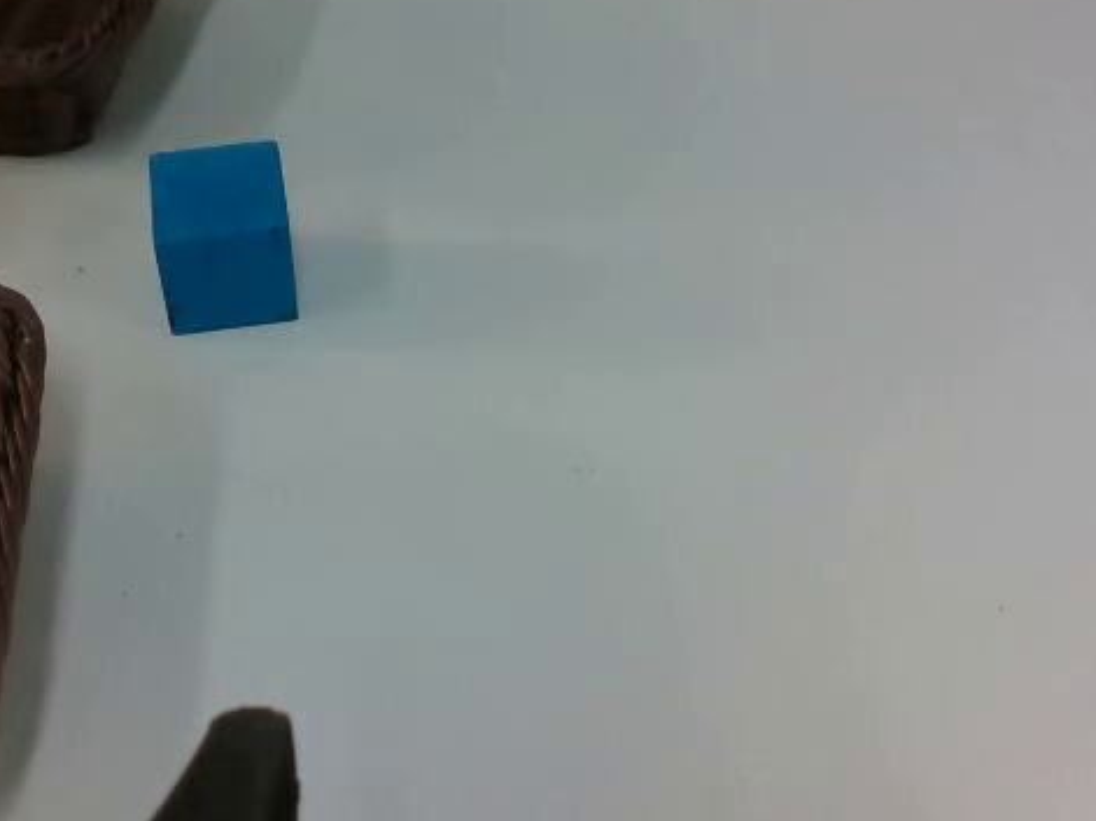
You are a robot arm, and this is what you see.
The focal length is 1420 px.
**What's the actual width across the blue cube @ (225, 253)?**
The real width of the blue cube @ (225, 253) is roughly 48 mm.

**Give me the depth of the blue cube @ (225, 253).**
From the viewpoint of this photo, the blue cube @ (225, 253) is 506 mm away.

